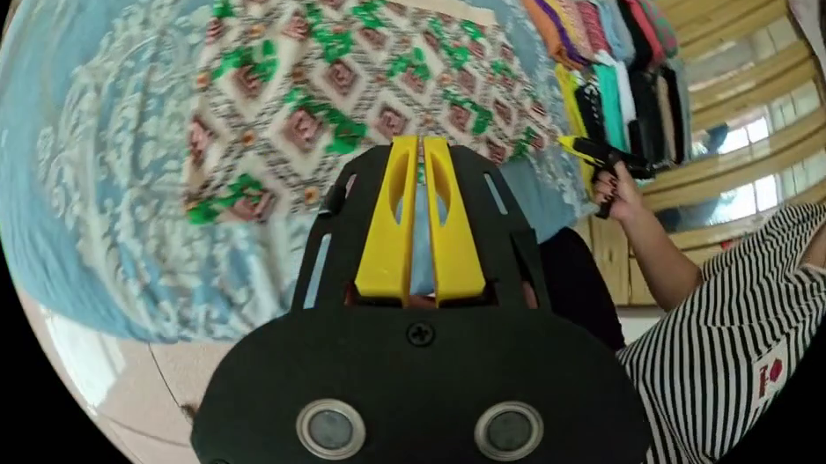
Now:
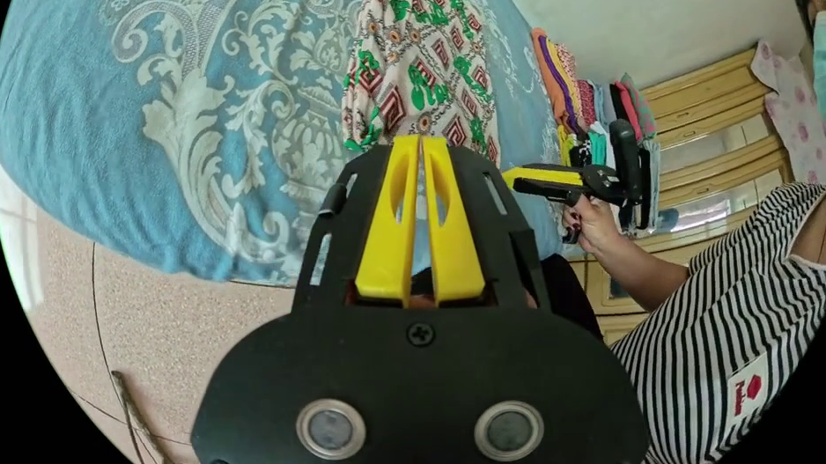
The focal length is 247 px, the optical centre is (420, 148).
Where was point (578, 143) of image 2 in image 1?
[584, 81]
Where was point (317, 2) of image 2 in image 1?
[159, 75]
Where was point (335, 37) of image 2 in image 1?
[177, 106]
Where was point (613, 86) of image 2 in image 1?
[620, 0]
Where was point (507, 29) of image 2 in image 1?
out of view
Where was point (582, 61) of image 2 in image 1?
out of view
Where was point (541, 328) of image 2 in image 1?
on the gripper
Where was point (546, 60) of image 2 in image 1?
out of view
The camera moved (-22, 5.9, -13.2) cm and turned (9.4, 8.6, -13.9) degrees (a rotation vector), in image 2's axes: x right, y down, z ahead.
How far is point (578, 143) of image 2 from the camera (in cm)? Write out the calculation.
Match in image 1: (584, 81)
Lens distortion: too large to triangulate
Estimated depth ≈ 104.8 cm
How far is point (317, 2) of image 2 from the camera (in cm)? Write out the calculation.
Match in image 1: (159, 75)
Lens distortion: too large to triangulate
Estimated depth ≈ 31.9 cm
